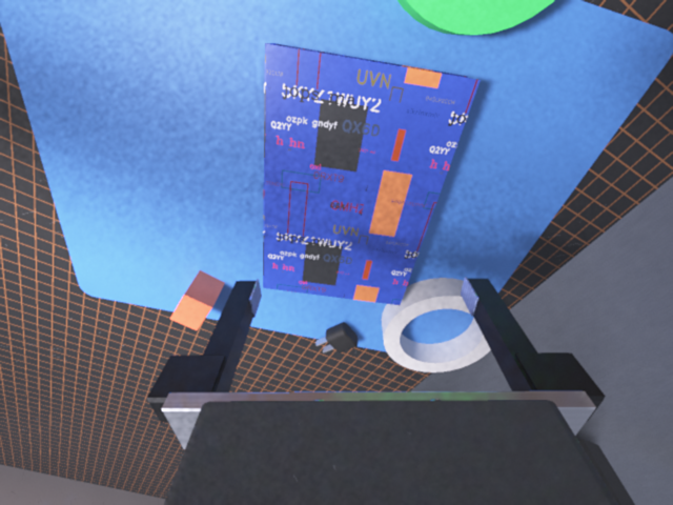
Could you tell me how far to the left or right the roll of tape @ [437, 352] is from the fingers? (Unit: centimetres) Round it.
9cm to the right

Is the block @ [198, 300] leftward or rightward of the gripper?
Left

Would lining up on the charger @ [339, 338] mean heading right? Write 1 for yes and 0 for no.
0

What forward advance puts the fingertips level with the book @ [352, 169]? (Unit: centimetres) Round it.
8cm

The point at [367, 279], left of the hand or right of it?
Right

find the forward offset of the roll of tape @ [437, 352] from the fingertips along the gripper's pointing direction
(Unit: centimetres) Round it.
9cm

